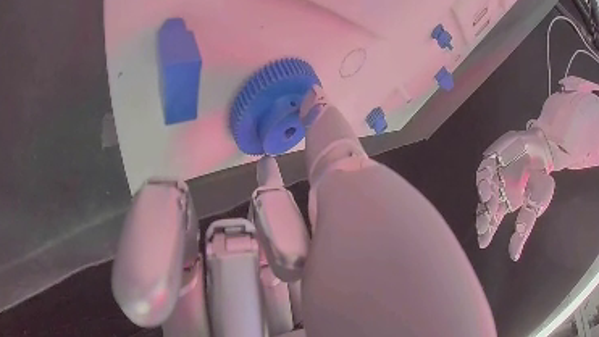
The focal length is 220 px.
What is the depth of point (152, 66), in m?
0.065
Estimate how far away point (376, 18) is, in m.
0.125
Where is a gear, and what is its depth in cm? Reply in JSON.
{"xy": [276, 105], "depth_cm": 12.1}
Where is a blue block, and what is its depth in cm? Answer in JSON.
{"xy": [178, 71], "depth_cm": 5.5}
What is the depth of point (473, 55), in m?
0.304
